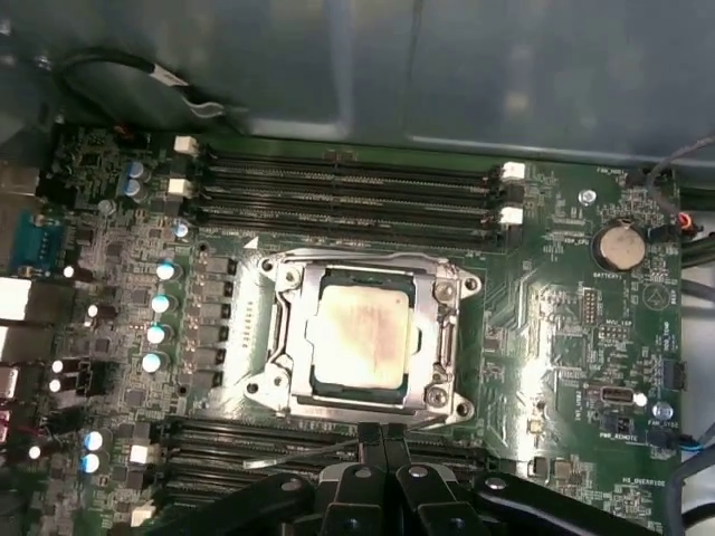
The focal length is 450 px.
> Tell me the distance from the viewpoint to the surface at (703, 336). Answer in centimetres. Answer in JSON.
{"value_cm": 21.1}
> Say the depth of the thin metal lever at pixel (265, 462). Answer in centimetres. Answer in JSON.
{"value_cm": 19.2}
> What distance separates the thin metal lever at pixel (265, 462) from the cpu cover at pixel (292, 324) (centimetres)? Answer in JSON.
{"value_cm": 6.1}
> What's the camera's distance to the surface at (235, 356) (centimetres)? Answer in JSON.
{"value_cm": 20.1}
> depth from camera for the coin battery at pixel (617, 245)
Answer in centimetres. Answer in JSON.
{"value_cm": 19.8}
